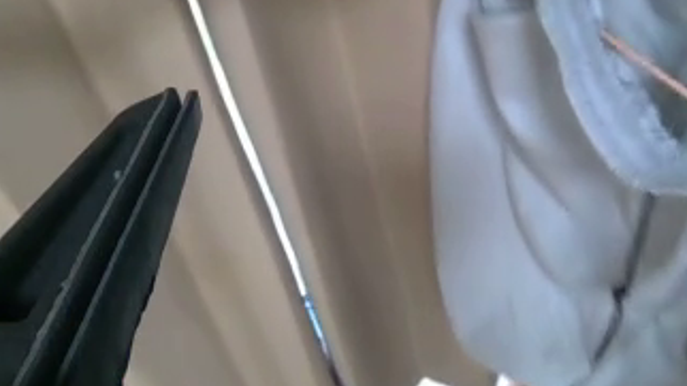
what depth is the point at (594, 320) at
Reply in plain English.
In this image, the depth of the point at (594, 320) is roughly 54.6 centimetres.
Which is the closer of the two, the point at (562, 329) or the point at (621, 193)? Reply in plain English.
Between the point at (562, 329) and the point at (621, 193), the one that comes first in depth is the point at (621, 193).
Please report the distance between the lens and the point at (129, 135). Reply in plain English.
Relative to the camera, the point at (129, 135) sits at a depth of 13.7 centimetres.
